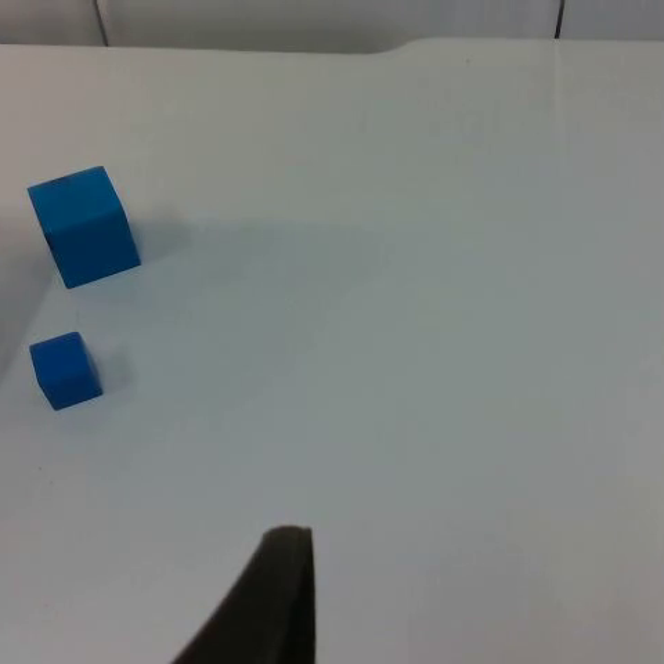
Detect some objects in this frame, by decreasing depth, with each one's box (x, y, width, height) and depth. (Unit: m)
small blue cube: [28, 166, 112, 122]; 0.513 m
small blue cube: [30, 332, 72, 77]; 0.468 m

